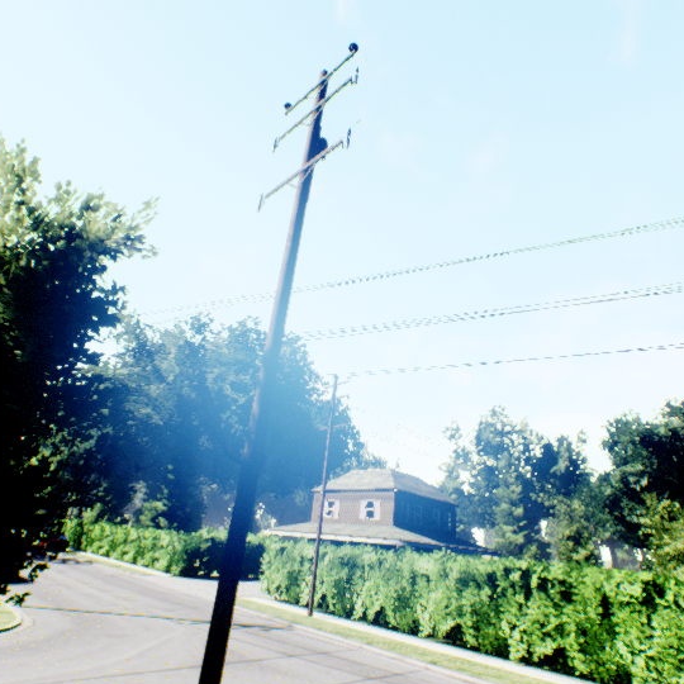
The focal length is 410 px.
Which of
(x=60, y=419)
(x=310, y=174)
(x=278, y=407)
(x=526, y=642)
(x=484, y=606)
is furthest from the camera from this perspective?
(x=278, y=407)

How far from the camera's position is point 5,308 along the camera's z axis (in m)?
4.53

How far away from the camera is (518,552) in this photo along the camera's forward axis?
6884 cm

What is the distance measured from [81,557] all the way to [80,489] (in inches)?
1633

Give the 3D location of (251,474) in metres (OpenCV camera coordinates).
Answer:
(-1.11, 1.63, 4.98)

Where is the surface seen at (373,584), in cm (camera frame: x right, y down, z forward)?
(143, 1119, 1855)

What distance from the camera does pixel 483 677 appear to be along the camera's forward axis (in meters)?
11.7

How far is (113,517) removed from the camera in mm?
68324

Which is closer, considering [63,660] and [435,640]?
[63,660]

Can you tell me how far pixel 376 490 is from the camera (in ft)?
117

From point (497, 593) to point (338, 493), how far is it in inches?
994

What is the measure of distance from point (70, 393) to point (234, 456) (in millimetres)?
65866

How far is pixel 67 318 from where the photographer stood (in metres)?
5.09

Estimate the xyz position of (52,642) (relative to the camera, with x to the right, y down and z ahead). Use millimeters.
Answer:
(-8031, 8368, 11287)

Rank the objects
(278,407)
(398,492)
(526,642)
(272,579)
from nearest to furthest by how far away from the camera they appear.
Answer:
(526,642), (272,579), (398,492), (278,407)

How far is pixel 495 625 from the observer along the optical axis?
48.3 ft

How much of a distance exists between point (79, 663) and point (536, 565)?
14.1m

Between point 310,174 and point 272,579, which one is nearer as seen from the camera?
point 310,174

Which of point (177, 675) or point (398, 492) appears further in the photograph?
point (398, 492)

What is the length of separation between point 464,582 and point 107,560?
113ft

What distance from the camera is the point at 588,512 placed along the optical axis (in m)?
57.5

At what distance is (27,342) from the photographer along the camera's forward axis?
4138 mm

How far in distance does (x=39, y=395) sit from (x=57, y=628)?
1270 centimetres
